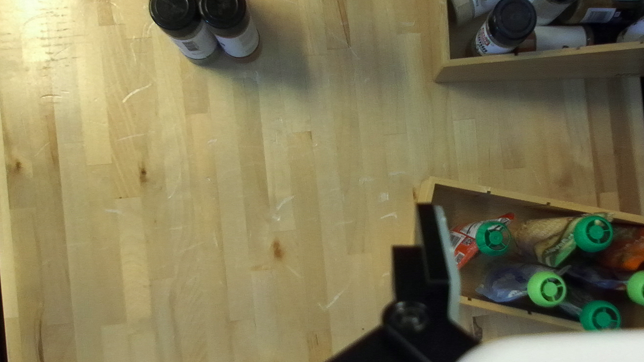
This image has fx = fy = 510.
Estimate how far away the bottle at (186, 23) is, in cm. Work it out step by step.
Actual span ≈ 3.7 cm
Endpoints: (170, 38), (198, 13)
Span in the image = √((198 − 170)² + (38 − 13)²) = 38 px
Depth = focal length × actual span ÷ span in the image = 510 × 3.7 ÷ 38 = 49.7 cm
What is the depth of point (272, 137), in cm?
59.2
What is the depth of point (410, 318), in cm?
11.4
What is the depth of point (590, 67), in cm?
58.1
